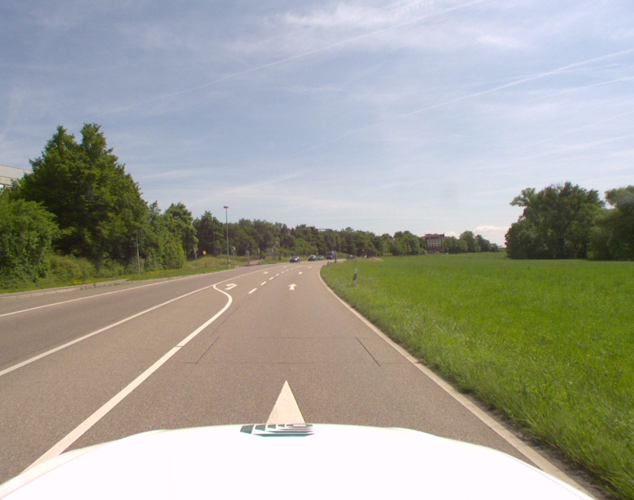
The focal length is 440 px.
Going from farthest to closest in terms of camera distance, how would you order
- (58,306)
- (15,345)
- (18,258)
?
(18,258)
(58,306)
(15,345)

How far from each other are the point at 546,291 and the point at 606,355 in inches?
388

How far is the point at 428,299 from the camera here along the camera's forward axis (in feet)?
49.2

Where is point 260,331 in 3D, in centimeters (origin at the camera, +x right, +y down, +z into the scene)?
(-123, 168, 912)

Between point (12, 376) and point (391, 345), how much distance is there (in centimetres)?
580

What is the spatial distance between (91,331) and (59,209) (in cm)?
3014

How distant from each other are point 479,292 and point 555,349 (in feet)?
31.7

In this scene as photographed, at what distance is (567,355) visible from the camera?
265 inches

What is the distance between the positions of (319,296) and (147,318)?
848cm

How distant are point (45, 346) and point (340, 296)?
11.1 m

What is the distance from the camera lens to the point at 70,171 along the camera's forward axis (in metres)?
32.3

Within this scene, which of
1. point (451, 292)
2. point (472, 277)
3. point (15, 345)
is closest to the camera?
point (15, 345)

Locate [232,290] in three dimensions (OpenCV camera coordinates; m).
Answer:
(-4.12, 1.91, 20.53)

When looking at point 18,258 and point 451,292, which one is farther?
point 18,258

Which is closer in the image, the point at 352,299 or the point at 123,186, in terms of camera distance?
the point at 352,299

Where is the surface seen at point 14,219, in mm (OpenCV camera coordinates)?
(-15848, -1556, 21570)

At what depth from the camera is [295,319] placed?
36.3 ft

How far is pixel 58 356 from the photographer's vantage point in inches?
260

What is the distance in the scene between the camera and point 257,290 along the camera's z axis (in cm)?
2121

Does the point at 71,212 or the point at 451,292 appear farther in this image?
the point at 71,212

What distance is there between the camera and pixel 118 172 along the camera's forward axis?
3860 cm

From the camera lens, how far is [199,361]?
21.5ft

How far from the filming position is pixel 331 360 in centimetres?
667
